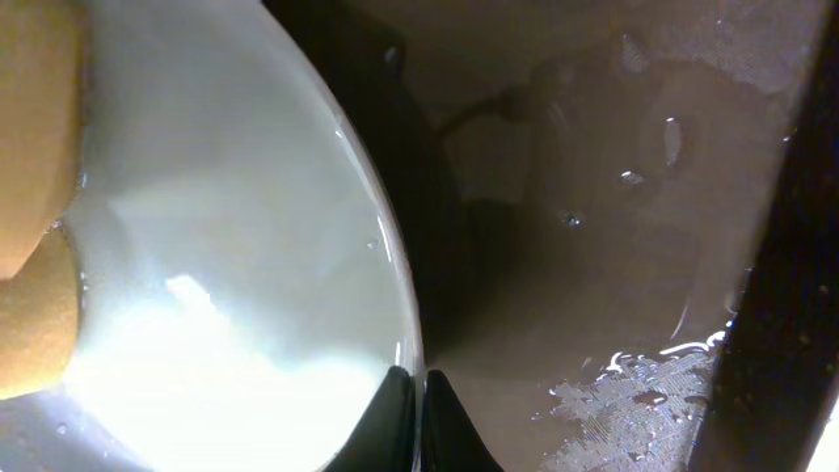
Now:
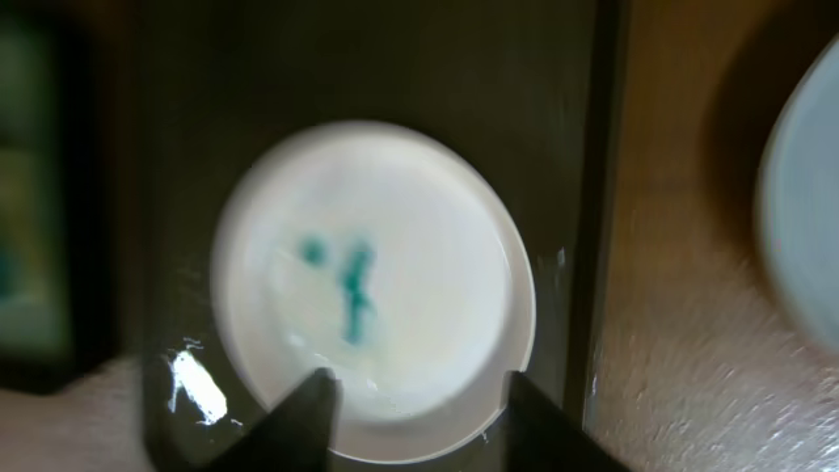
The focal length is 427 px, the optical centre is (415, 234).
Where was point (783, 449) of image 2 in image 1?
out of view
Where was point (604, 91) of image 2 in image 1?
out of view
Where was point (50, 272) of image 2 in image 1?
out of view
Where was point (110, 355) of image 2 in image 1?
out of view
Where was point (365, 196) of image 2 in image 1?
[219, 171]
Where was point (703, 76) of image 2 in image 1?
out of view
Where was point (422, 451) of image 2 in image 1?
out of view
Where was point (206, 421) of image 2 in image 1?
out of view
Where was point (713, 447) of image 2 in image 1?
out of view
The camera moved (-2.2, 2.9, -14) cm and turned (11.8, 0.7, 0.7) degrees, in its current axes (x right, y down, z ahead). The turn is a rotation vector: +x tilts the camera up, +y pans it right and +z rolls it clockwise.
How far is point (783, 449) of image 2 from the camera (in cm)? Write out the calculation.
Same point in image 1: out of view, so can't triangulate
Estimated depth ≈ 20.2 cm
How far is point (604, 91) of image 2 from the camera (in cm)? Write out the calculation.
Same point in image 1: out of view, so can't triangulate
Estimated depth ≈ 21.3 cm
